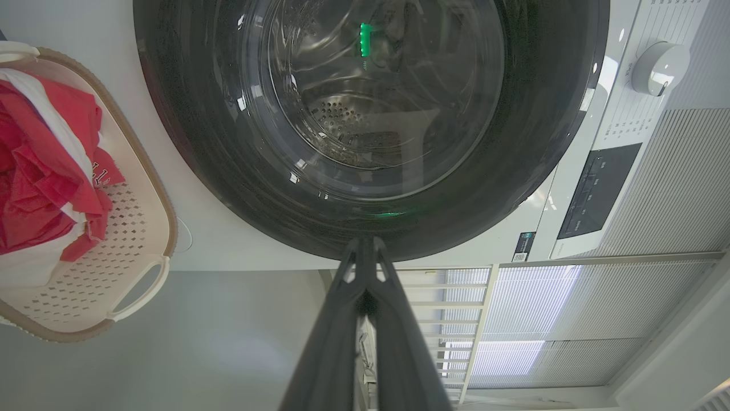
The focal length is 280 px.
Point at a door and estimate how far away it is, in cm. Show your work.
Pixel: (531, 114)
Opposite edges: (166, 130), (576, 130)
Size in the image = 576 − 166 = 410 px
Physical size ≈ 48.8 cm
Depth = focal length × physical size / size in the image = 280 × 48.8 / 410 = 33.3 cm
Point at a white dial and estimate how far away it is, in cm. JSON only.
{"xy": [658, 65], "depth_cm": 29.4}
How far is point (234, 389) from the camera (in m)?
0.82
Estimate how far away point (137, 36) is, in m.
0.28
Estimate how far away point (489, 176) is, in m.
0.36
